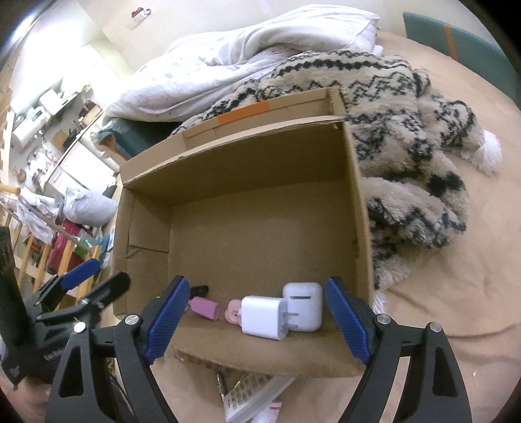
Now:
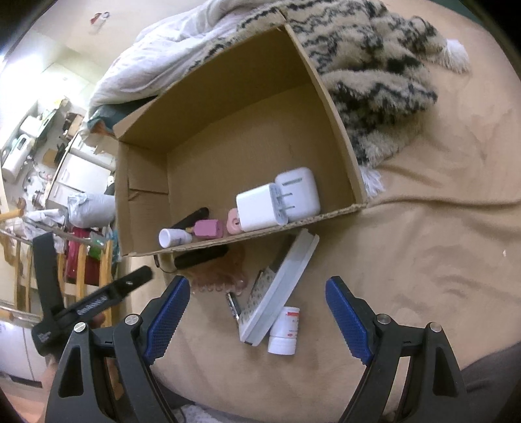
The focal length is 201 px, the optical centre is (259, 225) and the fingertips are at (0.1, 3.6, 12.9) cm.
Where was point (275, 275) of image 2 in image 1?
[266, 382]
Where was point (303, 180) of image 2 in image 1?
[312, 299]
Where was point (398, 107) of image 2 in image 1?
[426, 241]
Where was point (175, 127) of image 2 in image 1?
[188, 188]
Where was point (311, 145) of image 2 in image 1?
[328, 257]
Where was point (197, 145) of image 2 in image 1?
[207, 212]
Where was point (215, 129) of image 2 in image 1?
[230, 201]
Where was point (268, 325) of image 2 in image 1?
[252, 414]
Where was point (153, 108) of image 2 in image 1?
[167, 168]
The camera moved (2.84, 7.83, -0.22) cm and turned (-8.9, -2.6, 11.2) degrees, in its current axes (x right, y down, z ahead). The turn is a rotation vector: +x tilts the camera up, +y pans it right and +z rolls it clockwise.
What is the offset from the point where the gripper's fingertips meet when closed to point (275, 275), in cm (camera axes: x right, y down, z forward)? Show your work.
In image 1: (266, 382)
Lens distortion: too large to triangulate
Depth by eye: about 17.4 cm
Right of the camera = (x - centre x) * depth / focal length = (275 - 259) * 17.4 / 201 = 1.4 cm
Down from the camera = (y - centre y) * depth / focal length = (275 - 225) * 17.4 / 201 = 4.3 cm
From the fingertips = (right, down, depth) - fingertips = (1.4, 4.3, 17.4) - (0.1, 3.6, 12.9) = (1.3, 0.7, 4.5) cm
Between the fingers? no
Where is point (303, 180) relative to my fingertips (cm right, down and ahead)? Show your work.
In image 1: (312, 299)
Lens distortion: too large to triangulate
Depth by eye: about 19.9 cm
Right of the camera: about 4.6 cm
Down from the camera: about -4.6 cm
From the fingertips = (right, down, depth) - fingertips = (4.6, -4.6, 19.9) - (0.1, 3.6, 12.9) = (4.5, -8.2, 7.0) cm
Between the fingers? no
